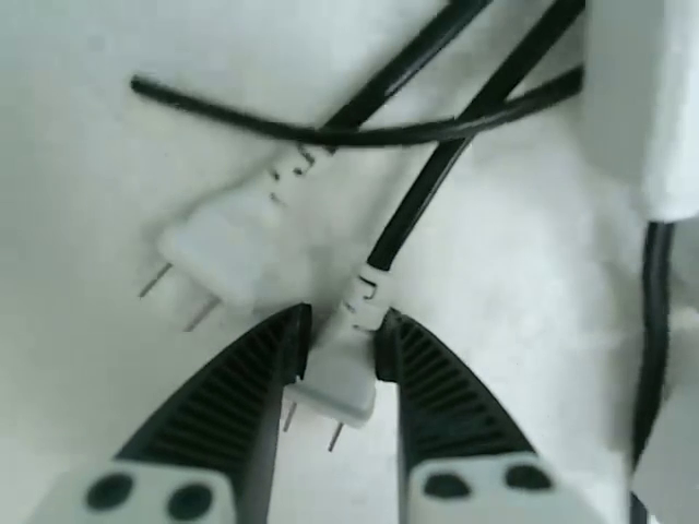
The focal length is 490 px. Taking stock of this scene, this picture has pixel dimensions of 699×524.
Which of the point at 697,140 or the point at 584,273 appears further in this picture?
the point at 584,273

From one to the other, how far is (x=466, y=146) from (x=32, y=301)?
0.121 m

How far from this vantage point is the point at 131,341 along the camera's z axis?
0.464 ft

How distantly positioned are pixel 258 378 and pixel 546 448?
101 mm

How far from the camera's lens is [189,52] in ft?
0.358

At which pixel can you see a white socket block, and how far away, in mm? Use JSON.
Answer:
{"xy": [644, 97], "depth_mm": 86}

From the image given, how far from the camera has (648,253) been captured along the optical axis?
12.2cm

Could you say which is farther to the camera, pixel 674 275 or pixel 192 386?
pixel 674 275

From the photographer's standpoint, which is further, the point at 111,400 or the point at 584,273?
the point at 111,400

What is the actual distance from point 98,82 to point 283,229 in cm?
5.3

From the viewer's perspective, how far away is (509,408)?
14.9 centimetres

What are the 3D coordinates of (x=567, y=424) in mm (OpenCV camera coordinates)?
(67, 51, 150)

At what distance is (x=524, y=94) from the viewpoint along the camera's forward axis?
105 mm

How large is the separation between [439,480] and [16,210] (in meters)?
0.117

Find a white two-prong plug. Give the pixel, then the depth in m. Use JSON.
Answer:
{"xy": [340, 377], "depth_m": 0.131}

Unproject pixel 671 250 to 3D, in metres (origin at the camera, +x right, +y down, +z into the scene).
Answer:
(0.079, -0.001, 0.121)

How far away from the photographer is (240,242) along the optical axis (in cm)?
12.7

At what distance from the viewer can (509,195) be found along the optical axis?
0.396 feet

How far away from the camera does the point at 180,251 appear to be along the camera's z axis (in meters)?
0.125
